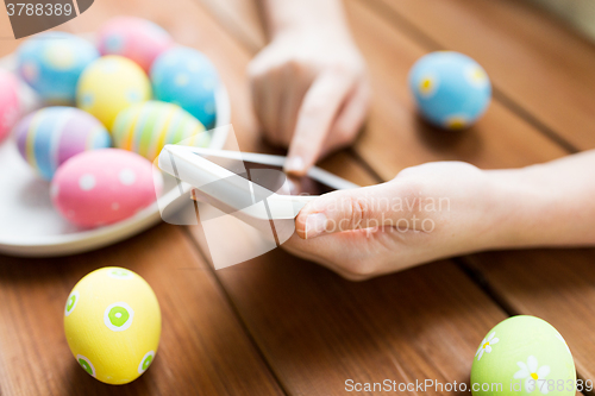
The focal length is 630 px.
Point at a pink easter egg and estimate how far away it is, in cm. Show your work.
Location: (104, 187)
Opposite edges: (51, 196), (161, 176)
Size in the image = sqrt((161 - 51)^2 + (196 - 176)^2) = 112 px
Actual size: about 6.4 cm
Distance = focal length * actual size / size in the image = 630 * 6.4 / 112 = 36.0 cm
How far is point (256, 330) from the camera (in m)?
0.338
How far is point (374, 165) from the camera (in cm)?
42.0
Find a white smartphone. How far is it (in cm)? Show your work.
Location: (246, 181)
Opposite edges: (158, 164), (356, 186)
Size in the image = sqrt((356 - 158)^2 + (186 - 164)^2) = 199 px
Actual size: about 9.0 cm
Distance = focal length * actual size / size in the image = 630 * 9.0 / 199 = 28.5 cm
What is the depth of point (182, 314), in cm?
34.5
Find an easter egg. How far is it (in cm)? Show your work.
Location: (113, 325)
Opposite edges: (107, 266), (119, 383)
Size in the image = sqrt((119 - 107)^2 + (383 - 266)^2) = 118 px
Actual size: about 5.7 cm
Distance = focal length * actual size / size in the image = 630 * 5.7 / 118 = 30.4 cm
